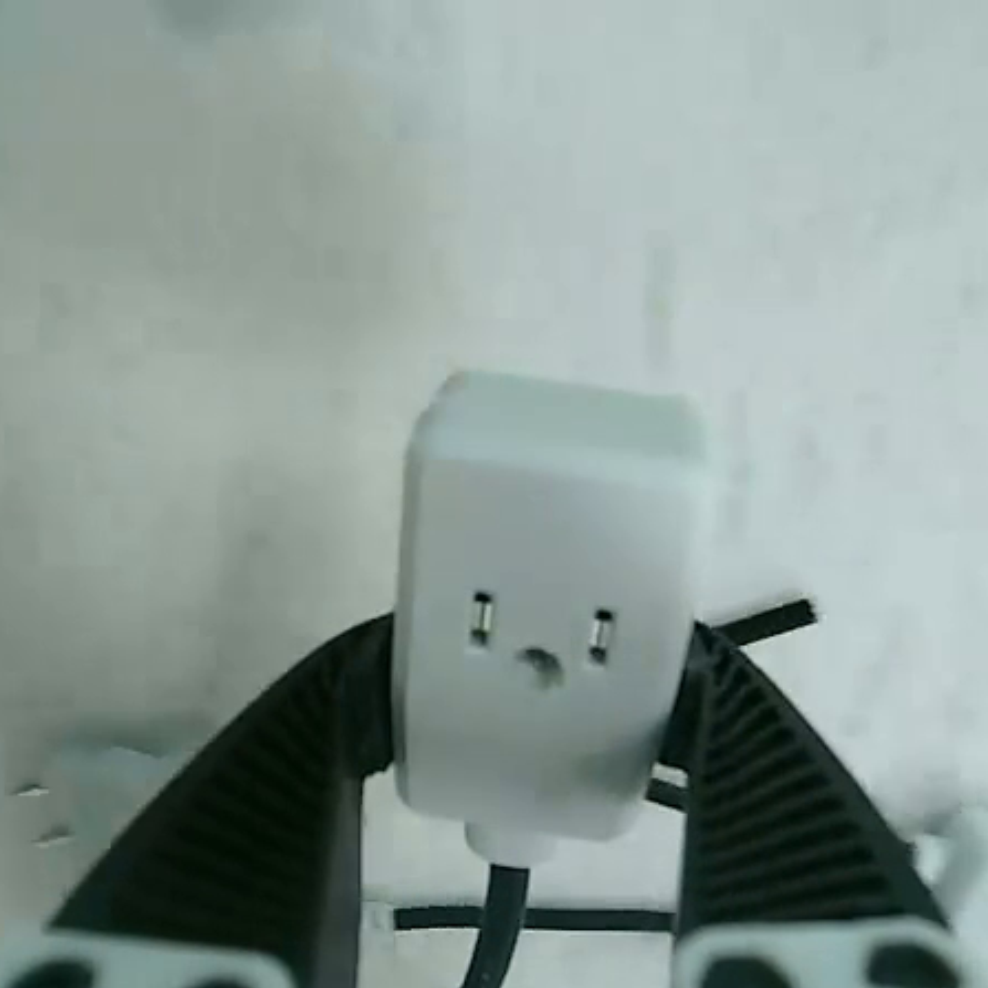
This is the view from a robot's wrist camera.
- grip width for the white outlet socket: 3.4cm
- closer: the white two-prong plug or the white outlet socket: the white outlet socket
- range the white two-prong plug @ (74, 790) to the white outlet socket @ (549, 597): 17.1cm
